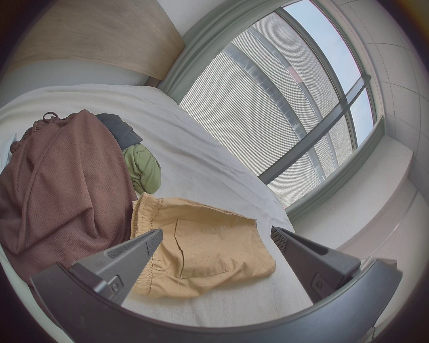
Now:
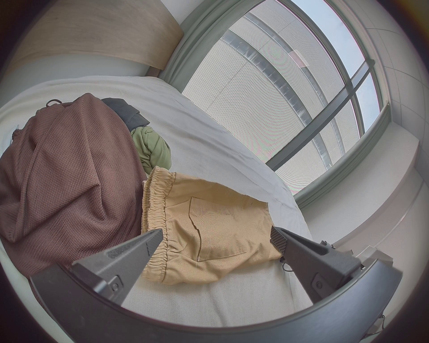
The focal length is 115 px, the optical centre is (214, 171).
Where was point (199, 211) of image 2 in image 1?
[184, 231]
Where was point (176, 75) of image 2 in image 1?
[175, 86]
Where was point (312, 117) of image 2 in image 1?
[306, 131]
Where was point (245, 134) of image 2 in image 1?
[239, 147]
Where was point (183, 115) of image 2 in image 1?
[178, 129]
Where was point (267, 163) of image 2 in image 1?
[259, 177]
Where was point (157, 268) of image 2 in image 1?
[143, 283]
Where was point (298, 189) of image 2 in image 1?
[290, 202]
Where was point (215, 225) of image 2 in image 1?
[199, 245]
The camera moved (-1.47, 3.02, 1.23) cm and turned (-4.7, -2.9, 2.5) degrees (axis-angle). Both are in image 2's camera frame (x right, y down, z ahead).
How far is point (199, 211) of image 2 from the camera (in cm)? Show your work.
Match in image 1: (184, 231)
Lens distortion: too large to triangulate
Estimated depth: about 21.3 cm
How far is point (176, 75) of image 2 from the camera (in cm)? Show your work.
Match in image 1: (175, 86)
Lens distortion: too large to triangulate
Estimated depth: about 80.3 cm
